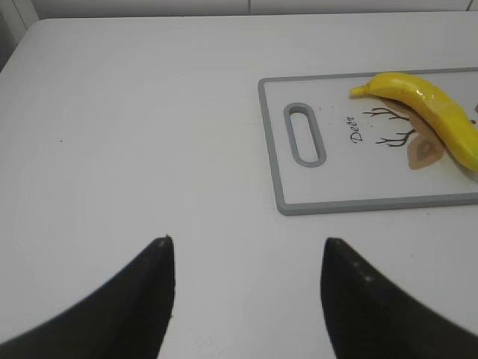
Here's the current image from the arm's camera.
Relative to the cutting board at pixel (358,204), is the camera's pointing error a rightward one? no
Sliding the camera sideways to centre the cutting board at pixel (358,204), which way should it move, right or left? right
